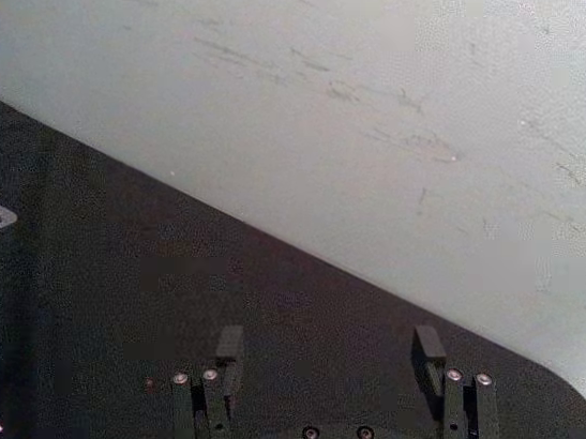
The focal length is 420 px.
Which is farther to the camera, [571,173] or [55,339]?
[571,173]

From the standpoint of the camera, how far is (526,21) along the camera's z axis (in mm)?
318

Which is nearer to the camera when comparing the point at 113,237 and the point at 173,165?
the point at 113,237

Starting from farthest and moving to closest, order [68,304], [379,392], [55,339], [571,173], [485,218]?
[485,218] → [571,173] → [379,392] → [68,304] → [55,339]

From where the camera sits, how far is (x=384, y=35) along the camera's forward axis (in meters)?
0.35

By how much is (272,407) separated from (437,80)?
28.9 centimetres

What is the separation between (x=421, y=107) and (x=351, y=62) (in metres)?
0.07

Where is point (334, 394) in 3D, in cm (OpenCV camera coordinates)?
(3.0, 12.5, 30.3)

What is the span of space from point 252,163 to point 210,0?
15.9 cm

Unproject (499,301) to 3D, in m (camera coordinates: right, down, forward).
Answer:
(0.207, 0.082, 0.415)

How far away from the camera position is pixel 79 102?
0.48 meters

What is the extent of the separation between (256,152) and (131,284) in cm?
18.0

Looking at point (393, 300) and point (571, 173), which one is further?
point (393, 300)

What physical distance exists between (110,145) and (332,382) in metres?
0.36

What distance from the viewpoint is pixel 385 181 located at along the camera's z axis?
1.323ft

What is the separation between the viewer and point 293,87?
39.6 centimetres

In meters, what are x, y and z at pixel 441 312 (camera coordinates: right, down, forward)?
(0.156, 0.097, 0.439)

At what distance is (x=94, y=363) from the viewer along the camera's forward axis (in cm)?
26.5

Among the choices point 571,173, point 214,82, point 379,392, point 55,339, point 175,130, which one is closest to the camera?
point 55,339

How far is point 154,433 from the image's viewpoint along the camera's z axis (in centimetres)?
24.3

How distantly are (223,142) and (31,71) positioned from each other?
244mm

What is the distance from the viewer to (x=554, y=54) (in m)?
0.32

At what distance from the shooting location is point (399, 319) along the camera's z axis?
399 mm
